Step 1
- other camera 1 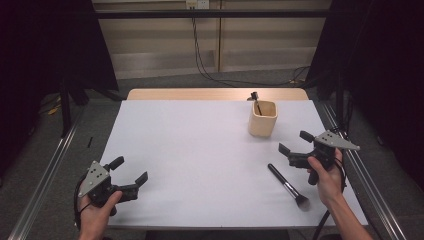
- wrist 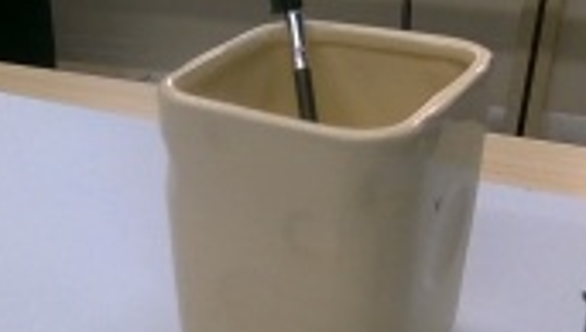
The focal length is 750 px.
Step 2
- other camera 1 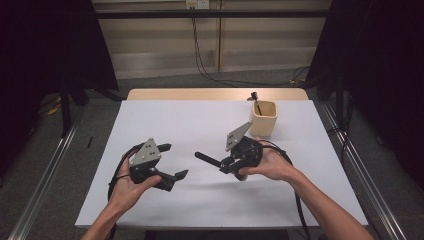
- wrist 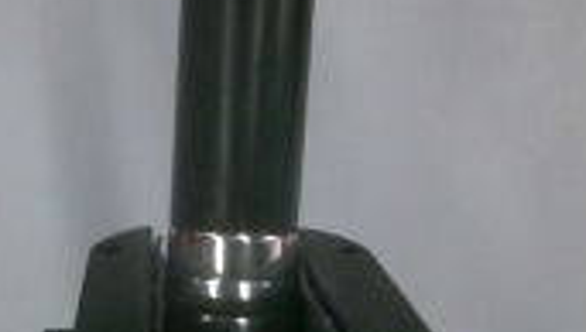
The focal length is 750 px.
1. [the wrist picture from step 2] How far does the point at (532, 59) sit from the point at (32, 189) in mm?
about 148 mm
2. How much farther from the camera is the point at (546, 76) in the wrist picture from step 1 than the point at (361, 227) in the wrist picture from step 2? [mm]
1258 mm
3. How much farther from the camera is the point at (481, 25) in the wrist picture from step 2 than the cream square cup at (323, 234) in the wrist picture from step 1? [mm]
34 mm
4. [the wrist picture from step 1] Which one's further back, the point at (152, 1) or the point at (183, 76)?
the point at (152, 1)
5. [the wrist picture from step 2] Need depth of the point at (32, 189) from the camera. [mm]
about 196 mm
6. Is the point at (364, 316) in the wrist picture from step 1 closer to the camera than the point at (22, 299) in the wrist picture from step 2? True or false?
false
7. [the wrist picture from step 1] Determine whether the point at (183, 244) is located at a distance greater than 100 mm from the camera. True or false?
true
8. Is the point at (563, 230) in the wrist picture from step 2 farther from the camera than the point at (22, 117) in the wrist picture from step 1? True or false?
false
